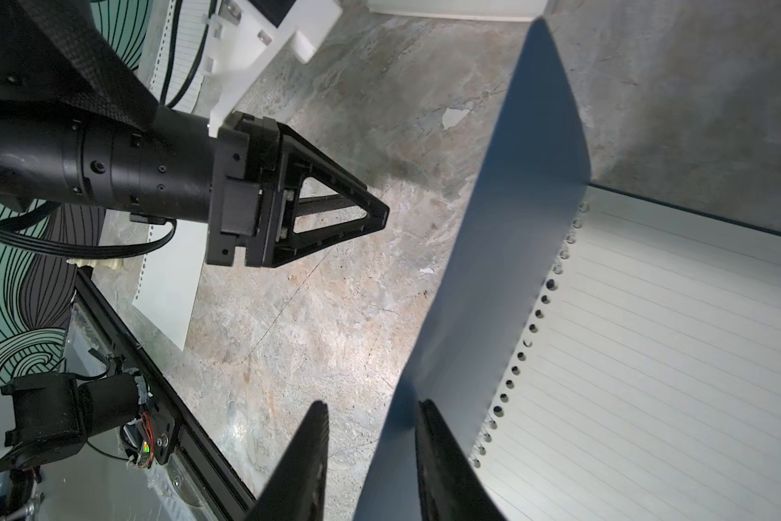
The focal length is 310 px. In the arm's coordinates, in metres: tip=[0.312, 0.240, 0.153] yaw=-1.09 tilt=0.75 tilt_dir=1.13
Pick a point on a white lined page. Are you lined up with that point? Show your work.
White lined page: pixel (657, 350)
Going straight down, the gripper lands at: (468, 338)
Offset right in the image ≈ 0.103 m
Offset up in the image ≈ 0.004 m
Image right, in the arm's axes = (cos(yaw), sin(yaw)) = (cos(-1.09), sin(-1.09)) = (0.462, -0.887)
Image up, in the arm's axes = (-sin(yaw), cos(yaw)) = (0.887, 0.462)
Move = offset right × image right + offset up × image up = 0.103 × (0.462, -0.887) + 0.004 × (0.887, 0.462) = (0.051, -0.090) m
New position = tip + move = (0.312, 0.240) + (0.051, -0.090) = (0.363, 0.150) m
Distance to move = √(0.051² + (-0.090)²) = 0.103 m
Lined up (within 0.02 m)? 0.103 ≥ 0.02, so no
